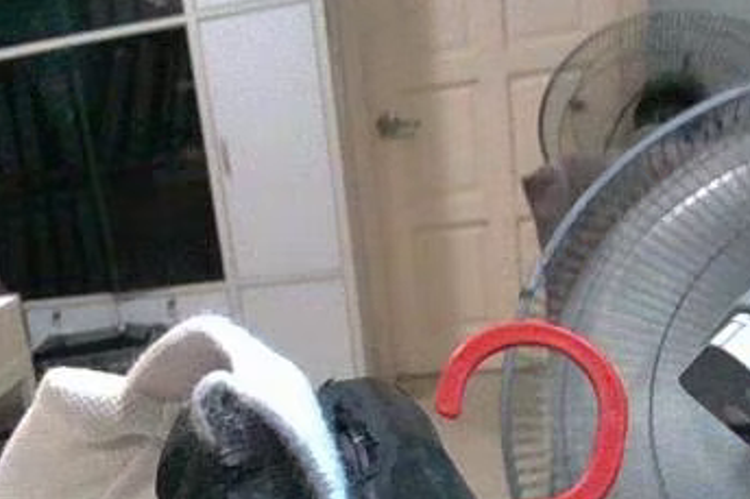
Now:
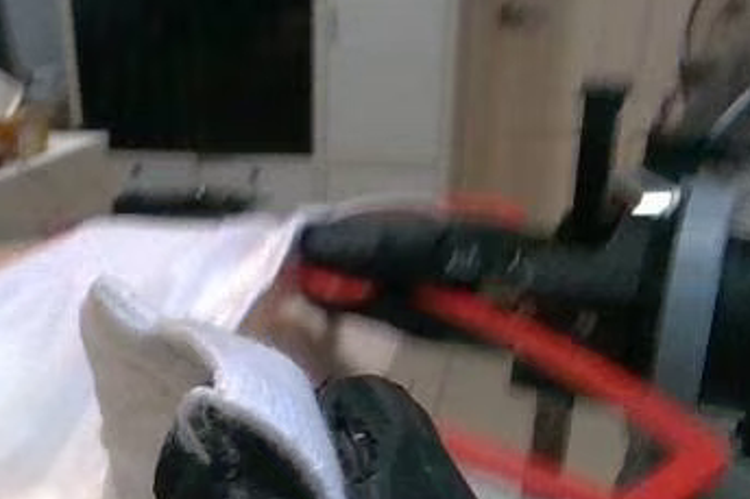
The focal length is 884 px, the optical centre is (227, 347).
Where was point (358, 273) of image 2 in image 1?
hidden
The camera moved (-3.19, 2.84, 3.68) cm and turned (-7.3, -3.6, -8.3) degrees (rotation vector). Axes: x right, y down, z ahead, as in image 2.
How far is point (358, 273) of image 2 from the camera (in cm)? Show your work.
Same point in image 1: hidden, so can't triangulate
Depth by eye ≈ 26.8 cm
